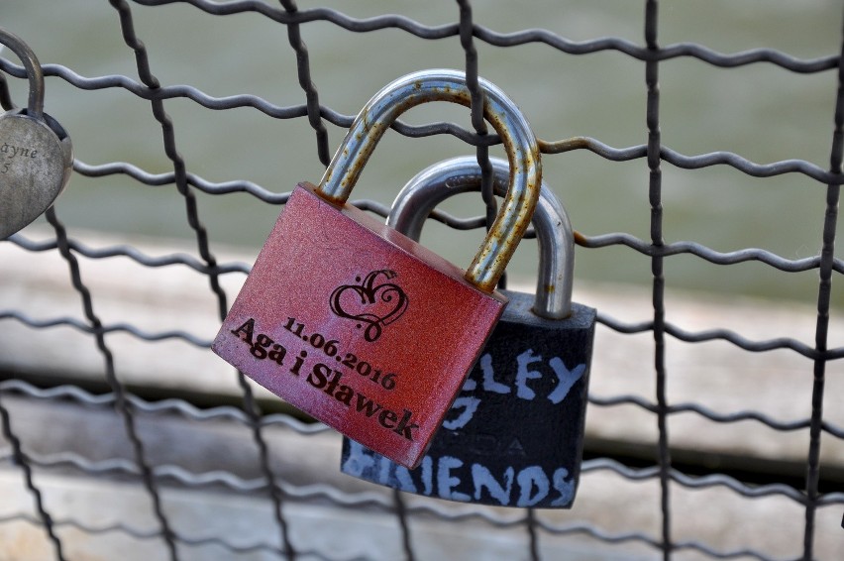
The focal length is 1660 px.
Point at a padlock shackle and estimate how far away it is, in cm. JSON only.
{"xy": [493, 115], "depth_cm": 31.8}
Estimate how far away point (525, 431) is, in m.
0.356
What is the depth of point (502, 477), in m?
0.359
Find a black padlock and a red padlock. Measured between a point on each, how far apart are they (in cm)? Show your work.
Black padlock: at (507, 377), depth: about 35.0 cm
Red padlock: at (378, 290), depth: about 31.5 cm
Offset in the image plane: about 3.2 cm
Depth offset = 35.0 - 31.5 = 3.5 cm
Distance = sqrt(offset in the image plane^2 + depth offset^2) = sqrt(3.2^2 + 3.5^2) = 4.7 cm
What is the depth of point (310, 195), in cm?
31.6
